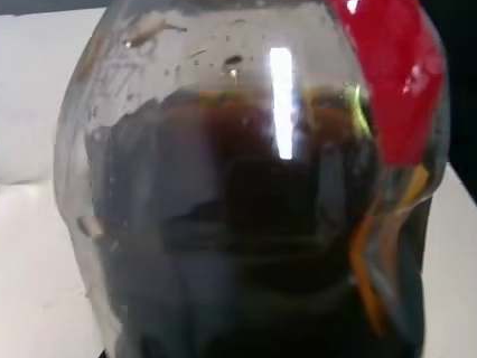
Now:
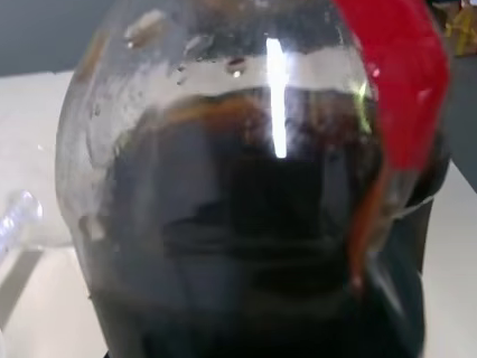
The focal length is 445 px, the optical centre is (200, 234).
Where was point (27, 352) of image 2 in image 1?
out of view
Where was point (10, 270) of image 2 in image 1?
out of view
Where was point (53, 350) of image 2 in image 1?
[5, 280]
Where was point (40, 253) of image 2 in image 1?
out of view
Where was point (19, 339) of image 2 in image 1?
out of view
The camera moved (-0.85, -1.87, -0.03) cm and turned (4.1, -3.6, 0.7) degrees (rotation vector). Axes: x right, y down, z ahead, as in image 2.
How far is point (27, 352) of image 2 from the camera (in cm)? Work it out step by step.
In image 1: out of view, so can't triangulate
Depth ≈ 22.0 cm
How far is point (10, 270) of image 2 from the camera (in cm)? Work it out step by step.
In image 1: out of view, so can't triangulate
Depth ≈ 27.5 cm
